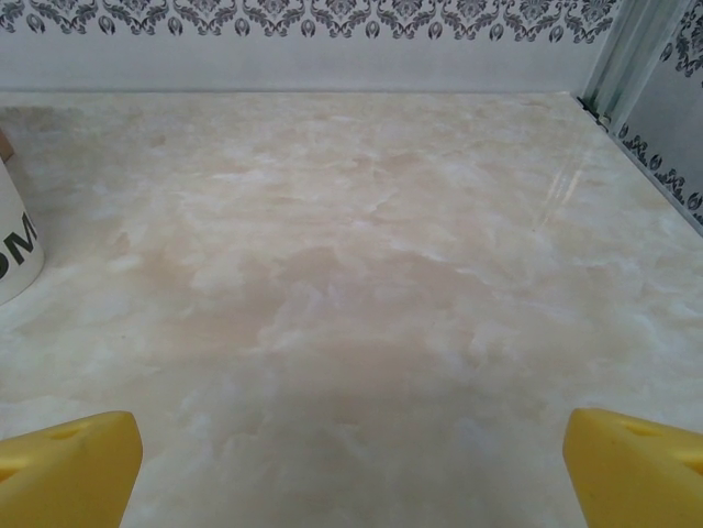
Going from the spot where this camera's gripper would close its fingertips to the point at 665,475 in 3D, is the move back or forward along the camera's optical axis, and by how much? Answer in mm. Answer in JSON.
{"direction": "back", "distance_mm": 27}

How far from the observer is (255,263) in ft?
0.806

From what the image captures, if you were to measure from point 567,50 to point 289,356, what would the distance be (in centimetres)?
41.6

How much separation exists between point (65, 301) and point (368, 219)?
0.573ft

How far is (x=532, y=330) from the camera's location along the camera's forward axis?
221mm

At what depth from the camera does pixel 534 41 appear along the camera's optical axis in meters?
0.416

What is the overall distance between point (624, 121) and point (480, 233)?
0.949 feet

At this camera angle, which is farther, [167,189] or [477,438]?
[167,189]

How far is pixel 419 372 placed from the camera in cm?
20.2

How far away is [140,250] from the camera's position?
249 millimetres

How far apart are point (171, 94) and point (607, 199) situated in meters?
0.368

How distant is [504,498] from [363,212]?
177 mm

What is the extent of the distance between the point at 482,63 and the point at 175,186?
32.1cm

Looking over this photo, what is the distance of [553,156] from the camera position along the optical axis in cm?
33.8

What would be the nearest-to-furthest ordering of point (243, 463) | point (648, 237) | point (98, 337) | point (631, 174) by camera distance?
1. point (243, 463)
2. point (98, 337)
3. point (648, 237)
4. point (631, 174)

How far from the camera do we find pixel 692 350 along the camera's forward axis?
0.216 metres

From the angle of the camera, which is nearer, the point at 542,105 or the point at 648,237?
the point at 648,237

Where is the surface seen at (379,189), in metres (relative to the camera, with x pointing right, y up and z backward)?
(0.019, 0.054, -0.298)

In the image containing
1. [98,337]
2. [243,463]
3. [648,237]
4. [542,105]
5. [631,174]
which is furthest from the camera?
[542,105]

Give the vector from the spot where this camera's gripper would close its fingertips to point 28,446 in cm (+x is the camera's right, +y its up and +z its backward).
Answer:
(-5.7, 0.4, 1.9)

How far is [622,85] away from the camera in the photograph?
1.391ft

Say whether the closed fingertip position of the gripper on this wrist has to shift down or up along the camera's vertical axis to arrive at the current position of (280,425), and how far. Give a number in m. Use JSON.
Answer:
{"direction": "down", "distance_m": 0.031}

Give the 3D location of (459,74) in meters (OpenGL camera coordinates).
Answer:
(0.109, 0.196, -0.434)

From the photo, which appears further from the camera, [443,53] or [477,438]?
[443,53]

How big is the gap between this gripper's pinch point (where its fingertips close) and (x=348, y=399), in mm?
100

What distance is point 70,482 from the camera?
7.2cm

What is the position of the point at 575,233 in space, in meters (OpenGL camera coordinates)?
(0.143, 0.022, -0.275)
